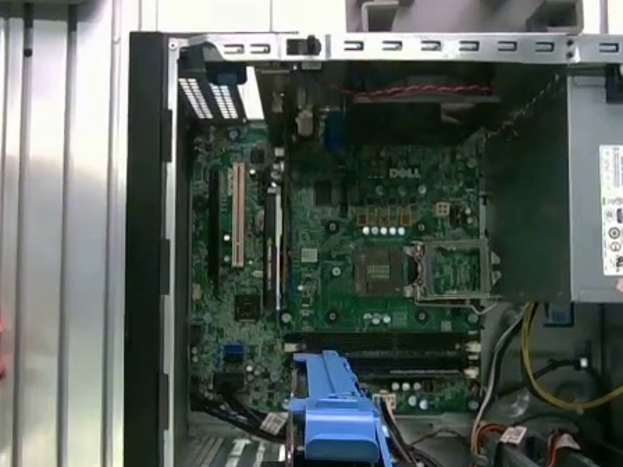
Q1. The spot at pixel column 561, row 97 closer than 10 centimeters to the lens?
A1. no

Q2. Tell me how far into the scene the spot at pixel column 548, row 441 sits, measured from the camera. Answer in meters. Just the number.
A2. 0.426

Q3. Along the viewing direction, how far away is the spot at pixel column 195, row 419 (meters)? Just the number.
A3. 0.453

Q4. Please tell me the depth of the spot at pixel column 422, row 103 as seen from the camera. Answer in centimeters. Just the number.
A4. 34.3

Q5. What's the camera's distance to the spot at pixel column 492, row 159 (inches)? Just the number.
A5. 18.4

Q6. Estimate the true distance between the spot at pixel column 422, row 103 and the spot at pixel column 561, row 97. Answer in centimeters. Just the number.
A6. 8.6

